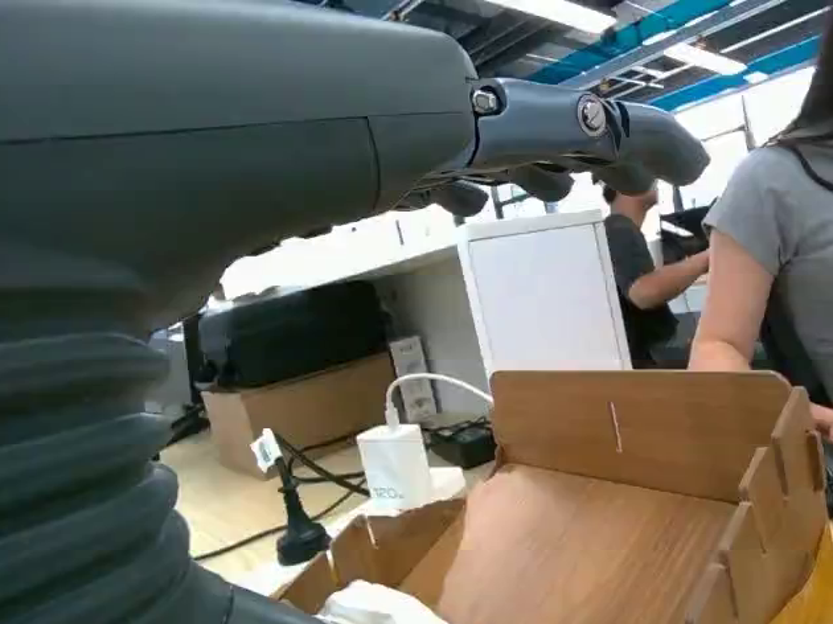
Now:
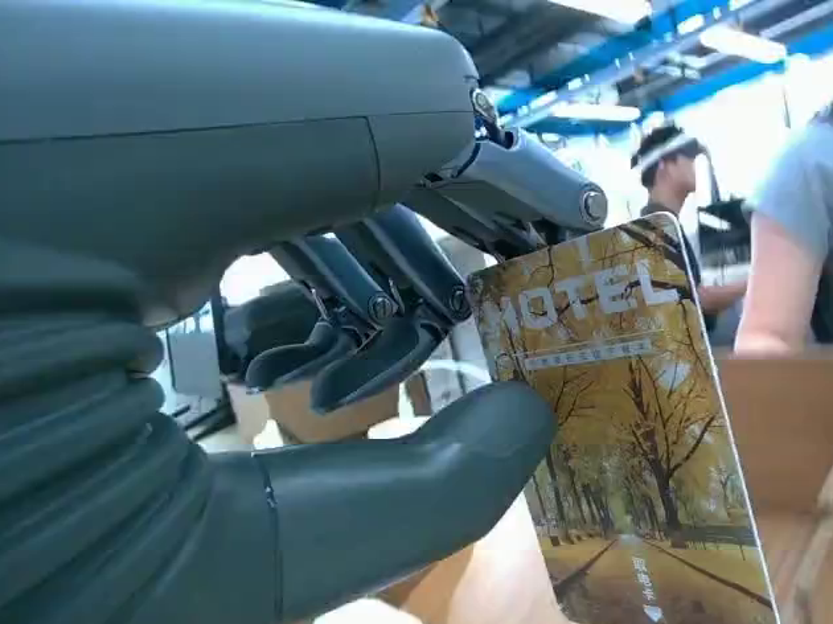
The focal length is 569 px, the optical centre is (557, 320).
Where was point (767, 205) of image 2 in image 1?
[724, 223]
